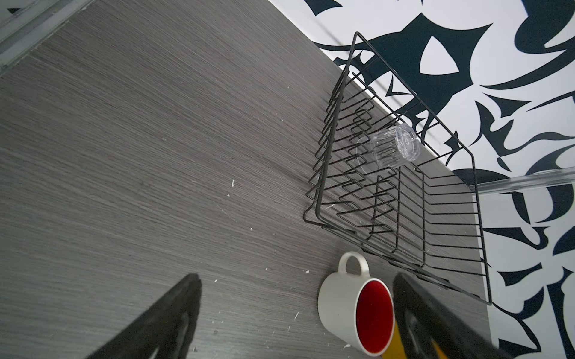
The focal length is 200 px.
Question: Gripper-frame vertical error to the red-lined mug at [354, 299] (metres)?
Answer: 0.170 metres down.

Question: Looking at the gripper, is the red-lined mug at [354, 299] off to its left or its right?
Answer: Right.

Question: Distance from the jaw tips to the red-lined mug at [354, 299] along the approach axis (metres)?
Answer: 0.102 metres.

